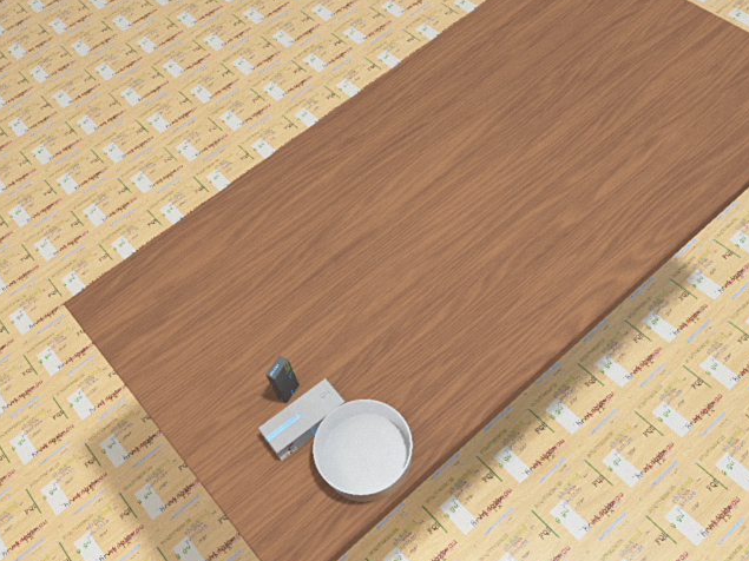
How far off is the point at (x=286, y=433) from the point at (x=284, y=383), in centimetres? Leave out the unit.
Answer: 5.9
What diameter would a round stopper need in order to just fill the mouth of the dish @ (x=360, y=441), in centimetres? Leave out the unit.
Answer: 10.9
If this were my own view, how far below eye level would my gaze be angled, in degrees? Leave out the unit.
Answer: 57
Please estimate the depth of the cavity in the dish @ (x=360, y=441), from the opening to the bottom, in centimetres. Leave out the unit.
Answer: 3.2
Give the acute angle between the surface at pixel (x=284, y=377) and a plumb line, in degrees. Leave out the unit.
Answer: 0
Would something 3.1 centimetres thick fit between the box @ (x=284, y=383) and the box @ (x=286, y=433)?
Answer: no
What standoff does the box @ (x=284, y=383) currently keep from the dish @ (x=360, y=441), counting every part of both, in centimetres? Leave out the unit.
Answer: 6.6
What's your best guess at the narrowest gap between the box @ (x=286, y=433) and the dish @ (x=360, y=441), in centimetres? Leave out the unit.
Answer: 0.6
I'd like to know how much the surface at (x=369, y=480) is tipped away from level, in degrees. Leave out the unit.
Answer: 0
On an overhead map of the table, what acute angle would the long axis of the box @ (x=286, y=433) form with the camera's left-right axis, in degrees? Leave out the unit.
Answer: 38
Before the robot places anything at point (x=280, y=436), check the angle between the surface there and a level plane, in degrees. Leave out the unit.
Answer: 0
